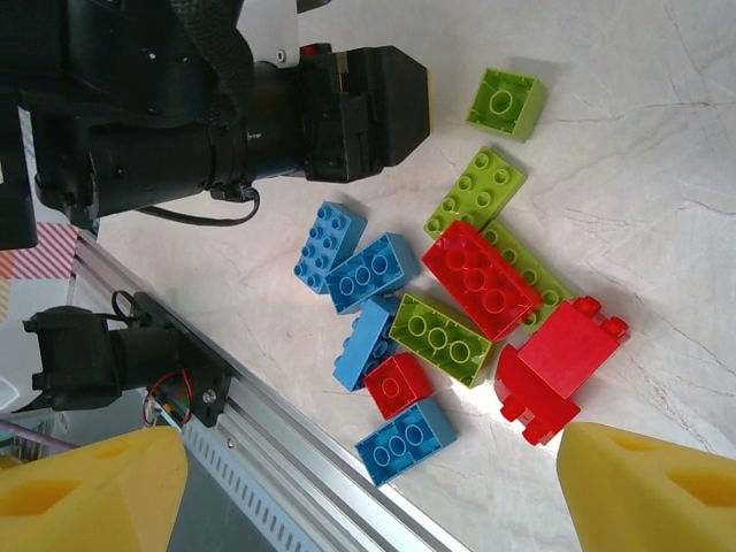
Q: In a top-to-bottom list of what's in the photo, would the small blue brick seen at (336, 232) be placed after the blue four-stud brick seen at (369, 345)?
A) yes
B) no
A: B
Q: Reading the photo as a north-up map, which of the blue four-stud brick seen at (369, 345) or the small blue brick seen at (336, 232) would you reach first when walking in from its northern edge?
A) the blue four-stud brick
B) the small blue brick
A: B
